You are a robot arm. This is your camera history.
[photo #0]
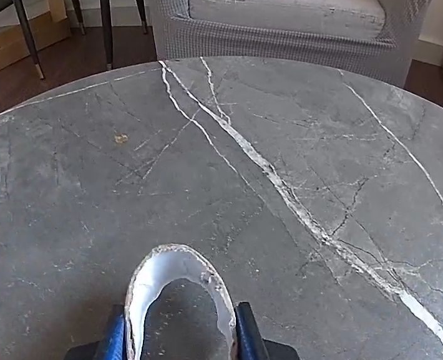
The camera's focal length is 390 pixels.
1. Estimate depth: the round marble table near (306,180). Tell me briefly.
About 18.7cm from the camera.
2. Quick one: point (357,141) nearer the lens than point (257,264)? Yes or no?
No.
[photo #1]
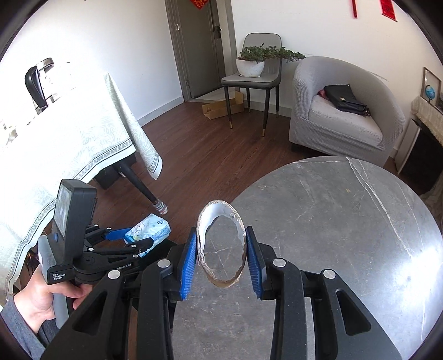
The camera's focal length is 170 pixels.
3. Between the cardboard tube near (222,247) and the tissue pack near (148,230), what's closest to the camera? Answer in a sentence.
That's the cardboard tube.
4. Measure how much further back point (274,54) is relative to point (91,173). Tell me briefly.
Roughly 50.5cm farther from the camera.
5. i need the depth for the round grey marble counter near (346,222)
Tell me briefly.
17.4cm, roughly.
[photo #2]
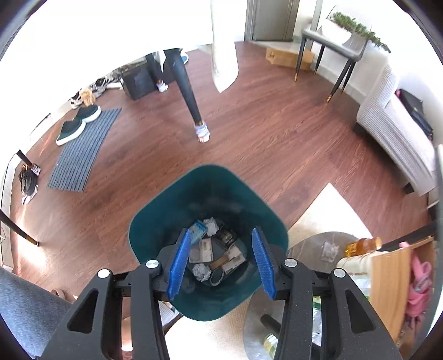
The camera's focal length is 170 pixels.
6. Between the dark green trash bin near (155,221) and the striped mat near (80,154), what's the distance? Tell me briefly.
Best guess: 76.0cm.
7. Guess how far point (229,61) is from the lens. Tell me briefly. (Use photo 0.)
27.1cm from the camera.
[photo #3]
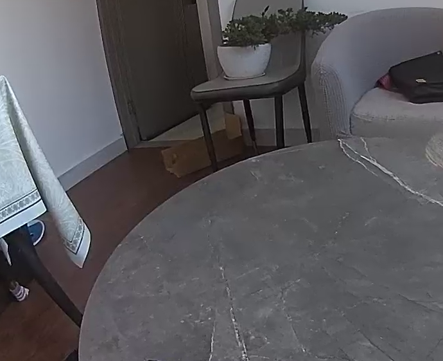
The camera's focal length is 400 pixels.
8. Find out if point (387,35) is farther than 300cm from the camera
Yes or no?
No.
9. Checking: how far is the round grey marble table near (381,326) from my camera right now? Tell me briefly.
Estimated at 20.9cm.
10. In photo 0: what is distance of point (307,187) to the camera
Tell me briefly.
Approximately 18.3cm.
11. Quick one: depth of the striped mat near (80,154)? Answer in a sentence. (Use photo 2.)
That's 67.9cm.
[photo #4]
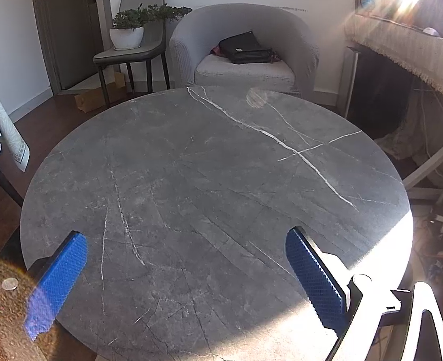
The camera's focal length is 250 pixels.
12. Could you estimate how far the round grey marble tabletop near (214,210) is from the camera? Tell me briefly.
23.4cm.
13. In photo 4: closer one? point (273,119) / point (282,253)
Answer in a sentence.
Point (282,253) is nearer the lens.
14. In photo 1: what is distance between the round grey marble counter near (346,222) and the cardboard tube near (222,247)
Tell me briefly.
16.4cm
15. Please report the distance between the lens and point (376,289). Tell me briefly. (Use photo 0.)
Approximately 14.4cm.
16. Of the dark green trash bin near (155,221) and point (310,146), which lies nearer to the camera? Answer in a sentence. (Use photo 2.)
The dark green trash bin near (155,221) is closer.
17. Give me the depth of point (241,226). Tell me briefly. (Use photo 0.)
Close to 16.6cm.
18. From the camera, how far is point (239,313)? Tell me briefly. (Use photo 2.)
Around 41.1cm.
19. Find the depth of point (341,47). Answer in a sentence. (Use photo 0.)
The depth is 87.0cm.
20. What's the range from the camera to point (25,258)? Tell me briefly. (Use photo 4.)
Looks like 17.0cm.
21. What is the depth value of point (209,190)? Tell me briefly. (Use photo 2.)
38.9cm, roughly.
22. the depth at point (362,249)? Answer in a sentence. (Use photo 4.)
The camera is 19.4cm from point (362,249).
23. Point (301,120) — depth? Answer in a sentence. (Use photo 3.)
It's roughly 191.2cm from the lens.
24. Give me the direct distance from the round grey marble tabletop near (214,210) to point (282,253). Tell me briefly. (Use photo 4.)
About 7.7cm apart.
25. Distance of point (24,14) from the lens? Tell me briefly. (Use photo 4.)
Estimated at 129.5cm.
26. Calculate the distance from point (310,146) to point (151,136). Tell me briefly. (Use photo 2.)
Roughly 74.5cm in a straight line.
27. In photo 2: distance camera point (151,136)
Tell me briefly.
71.8cm, roughly.
